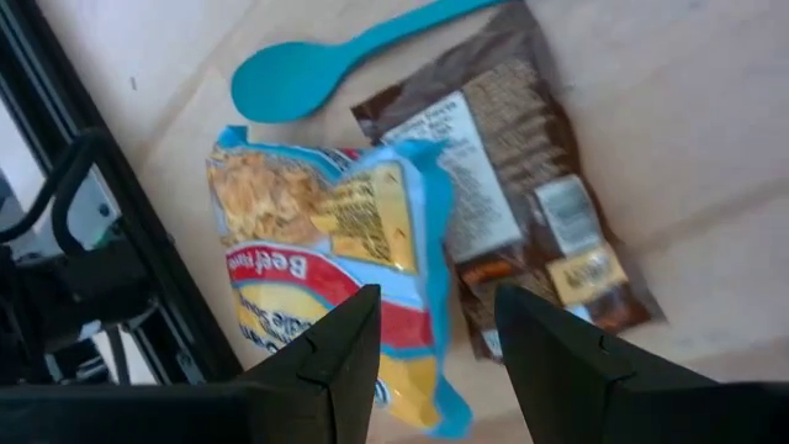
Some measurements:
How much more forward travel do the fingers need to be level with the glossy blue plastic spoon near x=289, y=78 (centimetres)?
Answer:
12 cm
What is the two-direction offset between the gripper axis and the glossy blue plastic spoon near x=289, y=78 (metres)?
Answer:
0.07 m to the left and 0.06 m up
